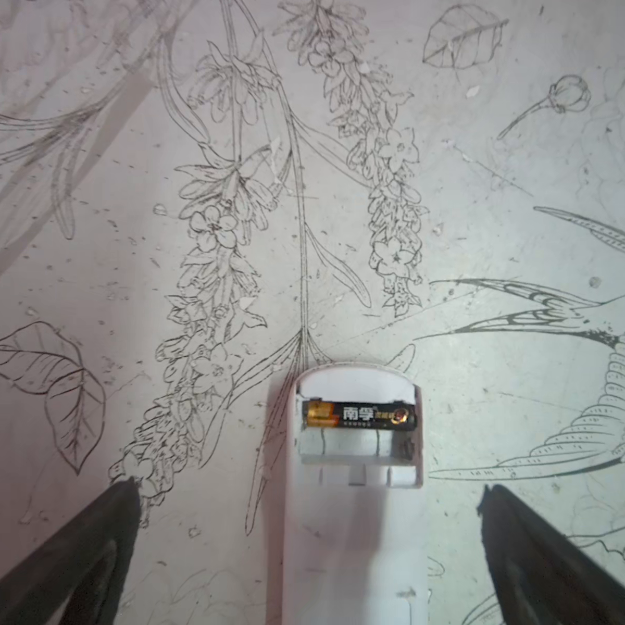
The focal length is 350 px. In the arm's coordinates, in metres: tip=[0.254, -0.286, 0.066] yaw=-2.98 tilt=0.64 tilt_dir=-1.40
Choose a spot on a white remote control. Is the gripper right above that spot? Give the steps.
White remote control: at (354, 519)
Where the gripper would land: (305, 465)
Gap right in the picture ~ 0.018 m
Gap up in the picture ~ -0.018 m
Picture right, in the arm's axes = (cos(yaw), sin(yaw)) = (cos(-2.98), sin(-2.98)) = (-0.987, -0.161)
Picture up, in the arm's axes = (-sin(yaw), cos(yaw)) = (0.161, -0.987)
Move = gap right * picture right + gap up * picture up = 0.018 * (-0.987, -0.161) + (-0.018) * (0.161, -0.987) = (-0.021, 0.015) m
Target = tip + move = (0.254, -0.286) + (-0.021, 0.015) = (0.233, -0.271) m
Length of the move = sqrt((-0.021)**2 + 0.015**2) = 0.026 m
Lined up (within 0.02 m)? 0.026 >= 0.02, so no
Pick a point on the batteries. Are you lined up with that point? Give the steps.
Batteries: at (359, 415)
Where the gripper would land: (305, 465)
Gap right in the picture ~ 0.022 m
Gap up in the picture ~ 0.018 m
Picture right, in the arm's axes = (cos(yaw), sin(yaw)) = (cos(-2.98), sin(-2.98)) = (-0.987, -0.161)
Picture up, in the arm's axes = (-sin(yaw), cos(yaw)) = (0.161, -0.987)
Move = gap right * picture right + gap up * picture up = 0.022 * (-0.987, -0.161) + 0.018 * (0.161, -0.987) = (-0.019, -0.021) m
Target = tip + move = (0.254, -0.286) + (-0.019, -0.021) = (0.235, -0.307) m
Length of the move = sqrt((-0.019)**2 + (-0.021)**2) = 0.028 m
Lined up (within 0.02 m)? 0.028 >= 0.02, so no
